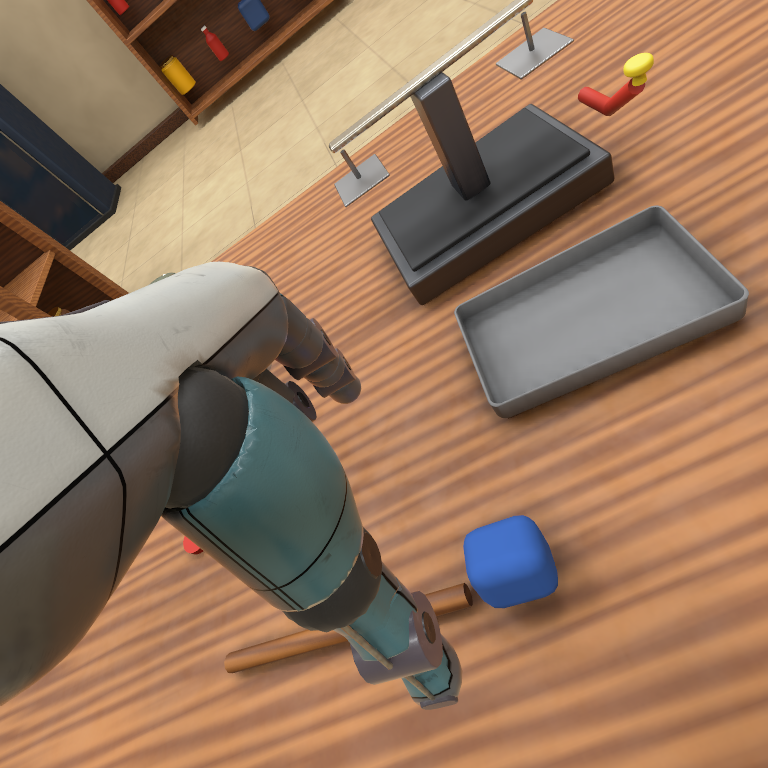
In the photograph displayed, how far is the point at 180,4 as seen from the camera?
156.31 inches

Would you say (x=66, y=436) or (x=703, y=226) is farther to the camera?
(x=703, y=226)

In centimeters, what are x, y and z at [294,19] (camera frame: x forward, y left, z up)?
(418.4, 81.7, 332.6)

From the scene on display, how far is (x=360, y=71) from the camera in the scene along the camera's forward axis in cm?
314.9

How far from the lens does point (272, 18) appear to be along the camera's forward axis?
13.808ft

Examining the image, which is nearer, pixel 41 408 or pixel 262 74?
pixel 41 408

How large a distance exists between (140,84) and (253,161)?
2.416 metres

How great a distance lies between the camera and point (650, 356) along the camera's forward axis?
0.395m

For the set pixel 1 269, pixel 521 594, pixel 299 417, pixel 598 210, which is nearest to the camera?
pixel 299 417

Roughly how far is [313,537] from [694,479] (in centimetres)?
34.3

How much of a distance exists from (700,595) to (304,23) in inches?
200.10

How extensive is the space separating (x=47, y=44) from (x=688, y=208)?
5827mm

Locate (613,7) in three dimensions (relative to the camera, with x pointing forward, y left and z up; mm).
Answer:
(691, -346, 567)

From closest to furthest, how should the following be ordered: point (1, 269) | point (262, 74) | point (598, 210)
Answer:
1. point (598, 210)
2. point (1, 269)
3. point (262, 74)

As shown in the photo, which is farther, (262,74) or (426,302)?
(262,74)

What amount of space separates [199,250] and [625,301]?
3021 mm

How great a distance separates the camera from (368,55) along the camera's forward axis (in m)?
3.224

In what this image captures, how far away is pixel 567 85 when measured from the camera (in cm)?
65.1

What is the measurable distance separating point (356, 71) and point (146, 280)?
2055 mm

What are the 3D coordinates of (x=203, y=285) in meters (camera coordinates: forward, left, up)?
(0.117, 0.046, 0.025)

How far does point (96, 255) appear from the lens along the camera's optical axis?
402.9cm

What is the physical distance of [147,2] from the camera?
12.809 feet

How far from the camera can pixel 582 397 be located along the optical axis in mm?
414
